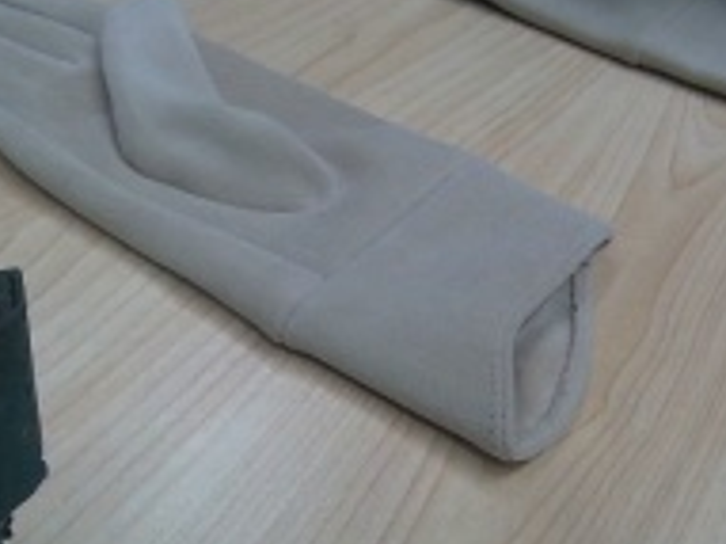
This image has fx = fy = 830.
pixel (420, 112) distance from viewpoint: 270 mm
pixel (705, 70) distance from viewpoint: 296 mm
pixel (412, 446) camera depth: 168 mm
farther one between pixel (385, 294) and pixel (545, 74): pixel (545, 74)
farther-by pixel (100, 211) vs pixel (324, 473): 50 mm
